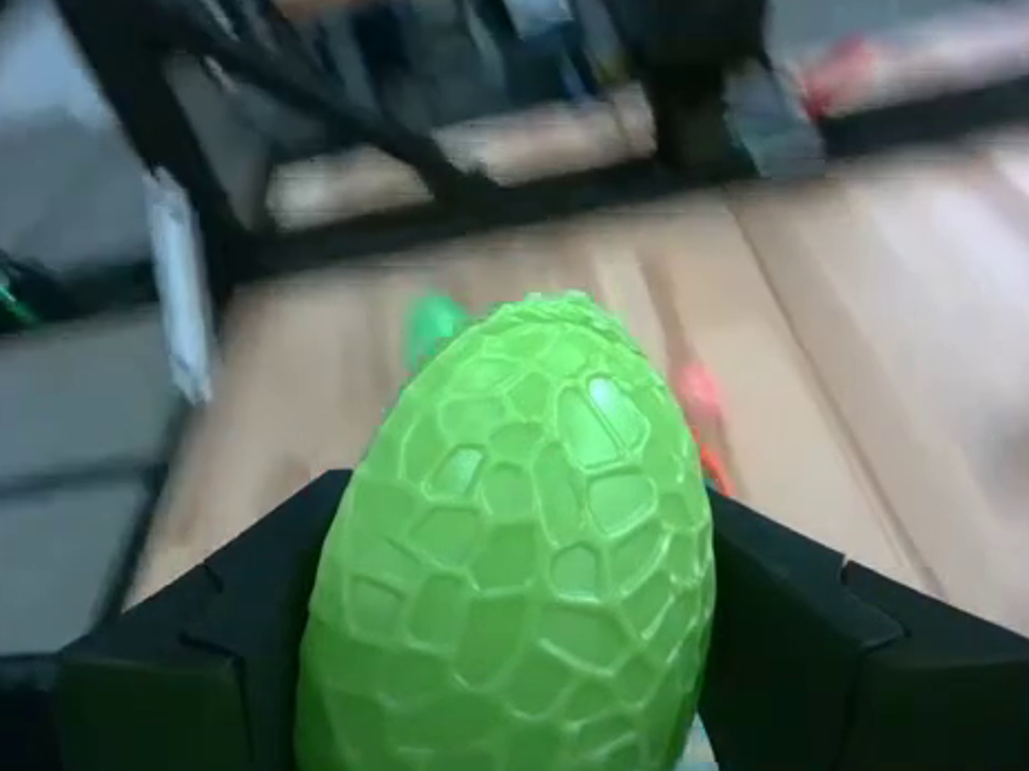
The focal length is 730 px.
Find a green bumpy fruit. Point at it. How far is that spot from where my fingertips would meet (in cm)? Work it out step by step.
Where the fingertips would meet: at (521, 504), depth ≈ 10.9 cm
Green bumpy fruit: at (504, 648), depth ≈ 6.8 cm
Ahead = object depth - fingertip depth = 6.8 - 10.9 = -4.1 cm
Right of the fingertips ≈ -0.6 cm
Down from the fingertips ≈ 0.7 cm
Distance = √(ahead² + right² + down²) = √((-4.1)² + (-0.6)² + 0.7²) = 4.2 cm
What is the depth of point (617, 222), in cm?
52.3
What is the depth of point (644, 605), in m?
0.07
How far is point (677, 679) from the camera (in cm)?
7.4
